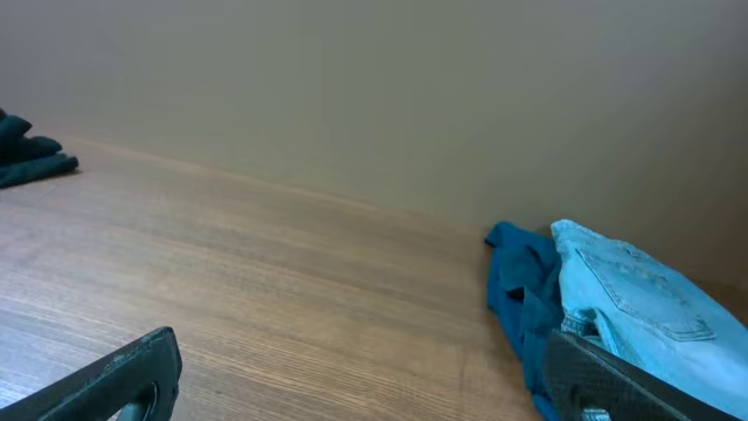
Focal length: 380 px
<question>From fingertips to the blue garment at (x=637, y=309), what's the distance?</question>
<answer>The fingertips are 42.3 centimetres from the blue garment at (x=637, y=309).</answer>
